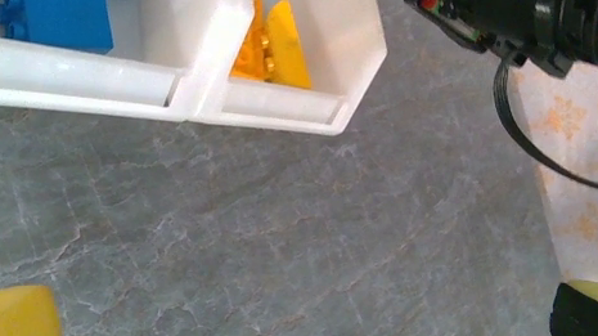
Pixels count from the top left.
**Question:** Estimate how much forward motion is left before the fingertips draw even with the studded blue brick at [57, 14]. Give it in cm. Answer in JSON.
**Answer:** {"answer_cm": 15.6}

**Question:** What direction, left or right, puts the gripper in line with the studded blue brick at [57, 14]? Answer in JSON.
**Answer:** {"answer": "left"}

